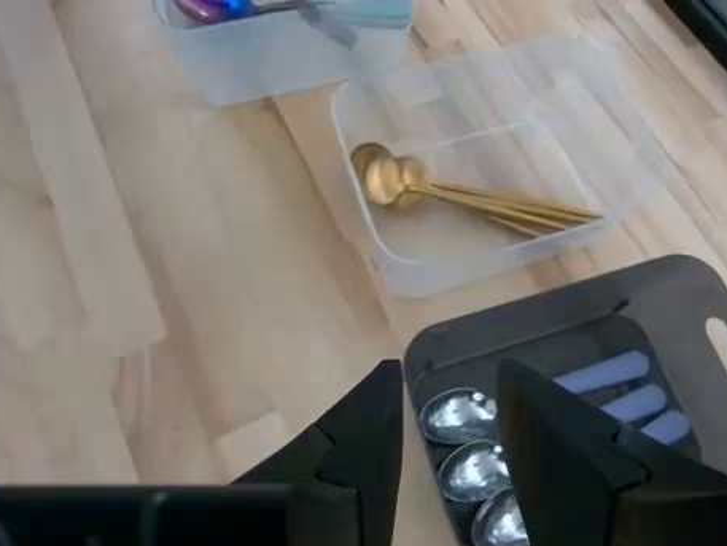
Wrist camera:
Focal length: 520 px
Compared with the jaws, the silver spoons seen at x=463, y=464 is further to the right in the image.
On the horizontal axis of the image, the gripper is positioned relative to the dark tray seen at x=651, y=382 on the left.
Horizontal move in the image needed to bring the gold spoons seen at x=452, y=191 to the dark tray seen at x=651, y=382: right.
